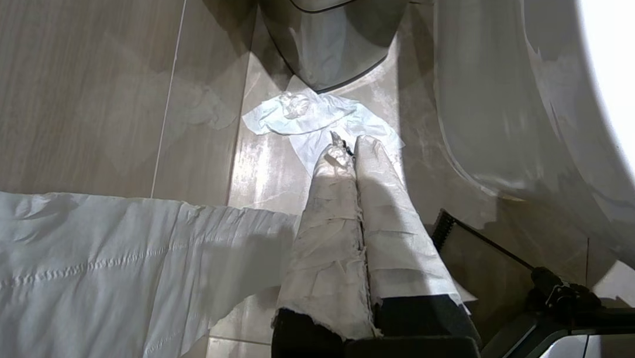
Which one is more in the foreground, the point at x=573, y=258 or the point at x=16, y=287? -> the point at x=16, y=287
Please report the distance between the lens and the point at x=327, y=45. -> about 0.492 m
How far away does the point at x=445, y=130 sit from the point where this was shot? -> about 0.634 m
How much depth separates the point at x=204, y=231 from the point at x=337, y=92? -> about 0.427 m
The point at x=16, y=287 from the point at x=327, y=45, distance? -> about 0.451 m
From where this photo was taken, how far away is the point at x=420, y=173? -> about 0.630 m
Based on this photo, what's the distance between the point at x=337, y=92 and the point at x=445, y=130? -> about 0.194 m
